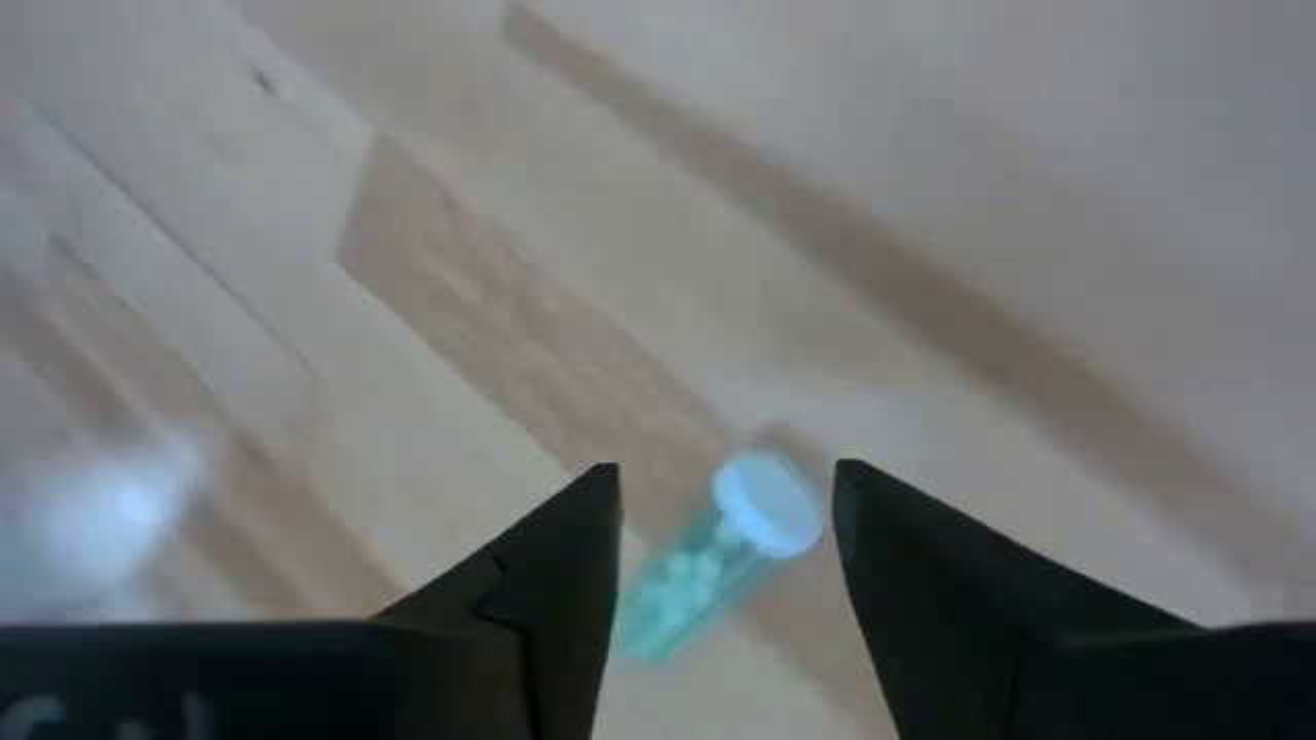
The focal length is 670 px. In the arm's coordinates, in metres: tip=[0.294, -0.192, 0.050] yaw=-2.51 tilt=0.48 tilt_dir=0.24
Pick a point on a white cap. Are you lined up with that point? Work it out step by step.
White cap: at (765, 504)
Going straight down, the gripper lands at: (808, 420)
Offset right in the picture ≈ -0.005 m
Offset up in the picture ≈ -0.017 m
Picture right, in the arm's axes = (cos(yaw), sin(yaw)) = (cos(-2.51), sin(-2.51)) = (-0.807, -0.590)
Picture up, in the arm's axes = (-sin(yaw), cos(yaw)) = (0.590, -0.807)
Move = offset right · picture right + offset up · picture up = -0.005 · (-0.807, -0.590) + (-0.017) · (0.590, -0.807) = (-0.006, 0.017) m
Goal = tip + move = (0.294, -0.192) + (-0.006, 0.017) = (0.288, -0.175) m
Distance to move = √((-0.006)² + 0.017²) = 0.018 m
Lined up (within 0.02 m)? 0.018 < 0.02, so yes
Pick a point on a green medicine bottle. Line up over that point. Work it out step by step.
Green medicine bottle: at (698, 582)
Going straight down, the gripper lands at: (808, 420)
Offset right in the picture ≈ -0.028 m
Offset up in the picture ≈ -0.047 m
Picture right, in the arm's axes = (cos(yaw), sin(yaw)) = (cos(-2.51), sin(-2.51)) = (-0.807, -0.590)
Picture up, in the arm's axes = (-sin(yaw), cos(yaw)) = (0.590, -0.807)
Move = offset right · picture right + offset up · picture up = -0.028 · (-0.807, -0.590) + (-0.047) · (0.590, -0.807) = (-0.005, 0.054) m
Goal = tip + move = (0.294, -0.192) + (-0.005, 0.054) = (0.289, -0.138) m
Distance to move = √((-0.005)² + 0.054²) = 0.054 m
Already lined up (within 0.02 m)? 0.054 ≥ 0.02, so no
